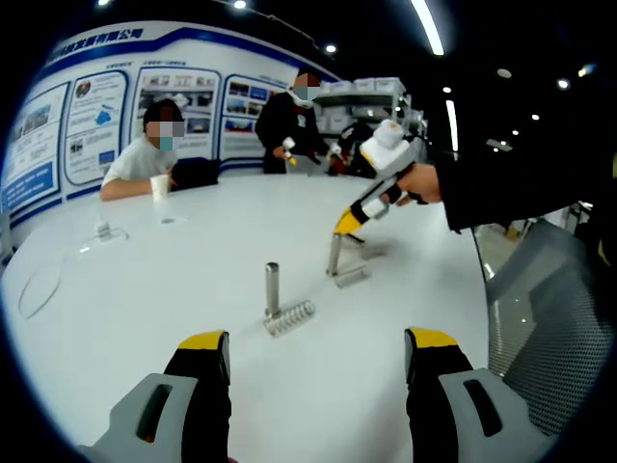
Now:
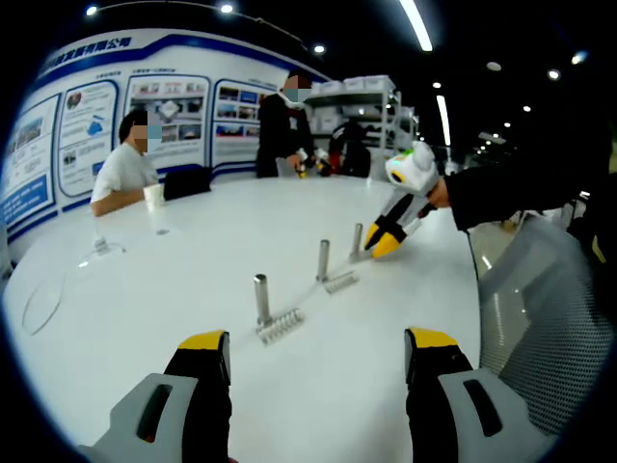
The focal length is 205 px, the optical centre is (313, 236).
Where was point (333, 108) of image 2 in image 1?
[342, 108]
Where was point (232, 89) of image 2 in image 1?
[243, 84]
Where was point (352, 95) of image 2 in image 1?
[362, 95]
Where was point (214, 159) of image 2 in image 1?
[222, 154]
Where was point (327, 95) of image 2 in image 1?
[337, 94]
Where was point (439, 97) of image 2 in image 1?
[448, 102]
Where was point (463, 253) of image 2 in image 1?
[470, 255]
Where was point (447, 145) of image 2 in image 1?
[455, 150]
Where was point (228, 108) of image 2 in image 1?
[238, 103]
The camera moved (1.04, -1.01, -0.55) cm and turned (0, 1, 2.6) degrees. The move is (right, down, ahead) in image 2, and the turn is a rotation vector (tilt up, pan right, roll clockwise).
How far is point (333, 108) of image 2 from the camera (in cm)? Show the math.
Match in image 1: (342, 108)
Lens distortion: too large to triangulate
Estimated depth ≈ 291.6 cm
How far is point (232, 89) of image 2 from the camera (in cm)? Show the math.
Match in image 1: (243, 84)
Lens distortion: too large to triangulate
Estimated depth ≈ 178.9 cm
